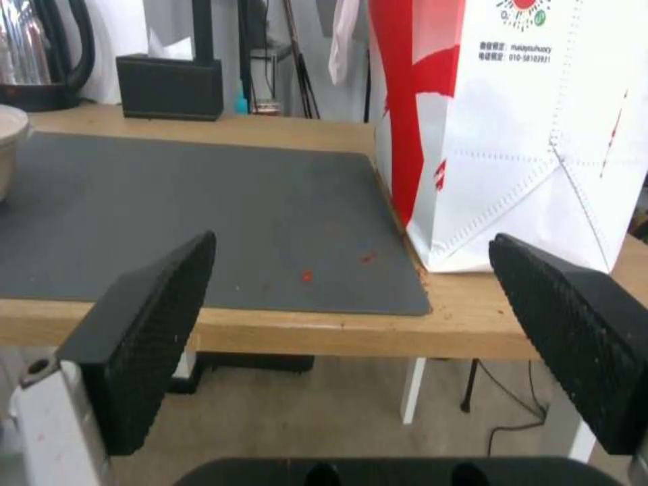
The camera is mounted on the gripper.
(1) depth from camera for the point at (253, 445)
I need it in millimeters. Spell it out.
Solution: one thousand one hundred fifteen millimetres
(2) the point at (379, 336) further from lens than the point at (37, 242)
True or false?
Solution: false
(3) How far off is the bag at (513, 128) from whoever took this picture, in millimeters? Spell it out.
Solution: two hundred eighty-two millimetres
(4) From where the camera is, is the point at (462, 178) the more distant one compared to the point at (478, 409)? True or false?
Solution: false
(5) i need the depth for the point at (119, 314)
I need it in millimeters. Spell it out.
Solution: seventy-five millimetres
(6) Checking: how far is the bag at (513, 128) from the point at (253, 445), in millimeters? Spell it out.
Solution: one thousand one hundred four millimetres
